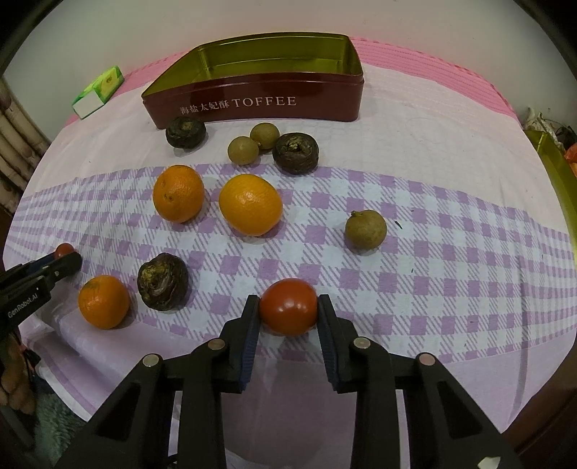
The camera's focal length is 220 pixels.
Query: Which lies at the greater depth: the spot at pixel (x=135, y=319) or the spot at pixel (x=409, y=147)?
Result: spot at pixel (x=409, y=147)
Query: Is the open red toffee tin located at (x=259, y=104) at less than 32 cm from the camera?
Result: Yes.
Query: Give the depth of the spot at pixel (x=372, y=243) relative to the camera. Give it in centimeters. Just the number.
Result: 12.4
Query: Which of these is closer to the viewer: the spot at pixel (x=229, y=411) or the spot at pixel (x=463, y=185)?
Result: spot at pixel (x=229, y=411)
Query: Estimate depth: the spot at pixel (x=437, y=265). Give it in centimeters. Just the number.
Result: 12.9
